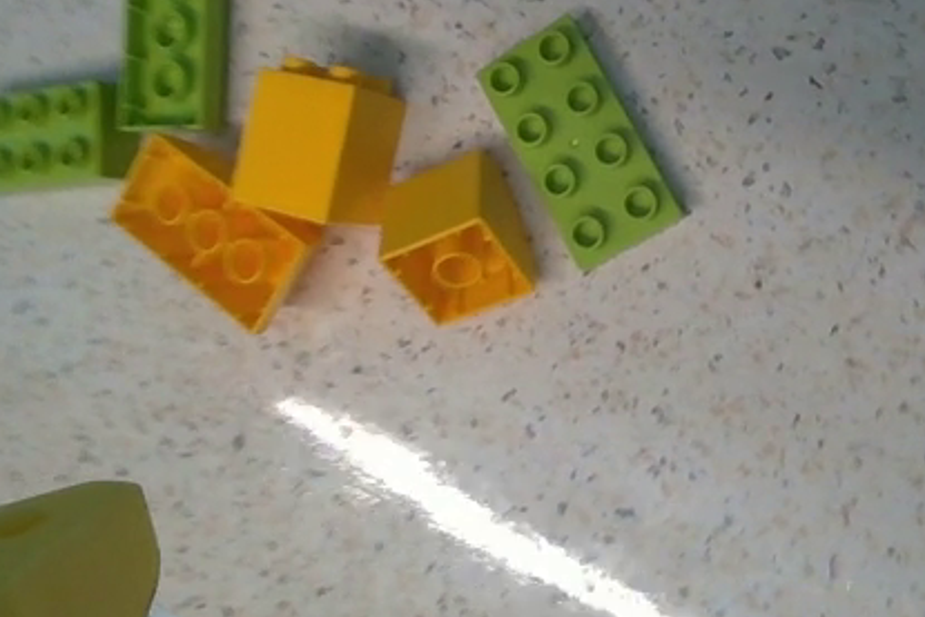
Distance the end effector must still advance to come level with the green brick located at [582, 152]?
a) 0.239 meters
b) 0.148 meters
c) 0.384 meters
Answer: b) 0.148 meters
how much further does the gripper need to advance to be level with the green lego located at [52, 136]
a) 0.107 meters
b) 0.190 meters
Answer: b) 0.190 meters
Are the gripper and the green brick located at [582, 152] aligned to within 0.05 meters?
a) Yes
b) No
Answer: a) Yes
How far does the TCP still need to travel forward to reach the level of the orange lego located at [239, 252]?
a) 0.152 meters
b) 0.102 meters
Answer: a) 0.152 meters
